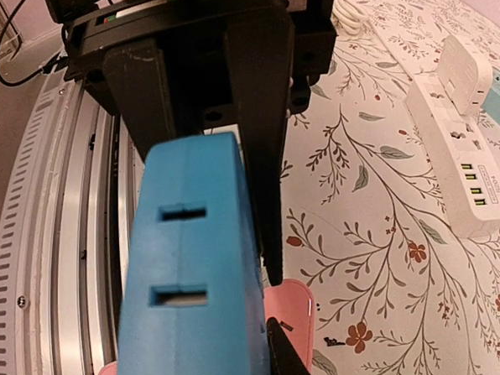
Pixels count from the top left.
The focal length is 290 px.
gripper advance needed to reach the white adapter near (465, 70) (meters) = 0.130
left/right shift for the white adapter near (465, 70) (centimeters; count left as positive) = -19.2
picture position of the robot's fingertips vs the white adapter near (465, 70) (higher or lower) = lower
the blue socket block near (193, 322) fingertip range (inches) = 2.8
